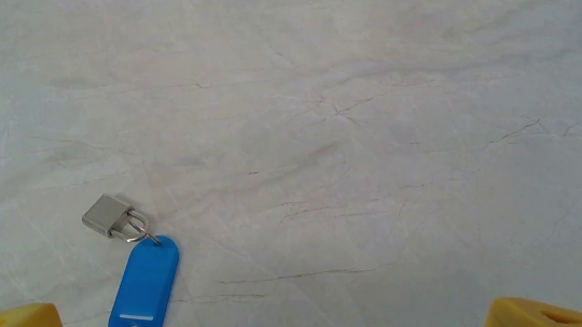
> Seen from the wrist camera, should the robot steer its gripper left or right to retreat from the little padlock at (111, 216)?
Right.
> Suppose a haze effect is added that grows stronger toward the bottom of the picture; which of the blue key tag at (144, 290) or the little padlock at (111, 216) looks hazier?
The blue key tag.
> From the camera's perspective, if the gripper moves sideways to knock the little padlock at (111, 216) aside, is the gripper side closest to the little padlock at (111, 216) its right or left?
Left.
